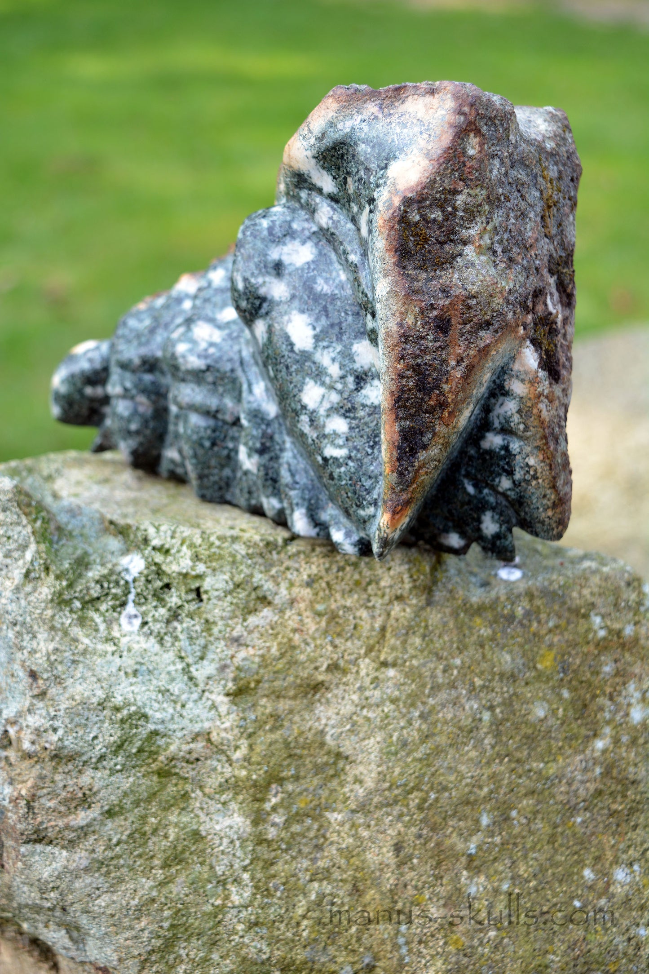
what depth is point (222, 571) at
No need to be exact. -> 0.43 metres
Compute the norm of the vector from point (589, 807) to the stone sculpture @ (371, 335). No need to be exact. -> 0.16 metres
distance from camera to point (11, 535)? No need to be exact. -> 0.43 metres
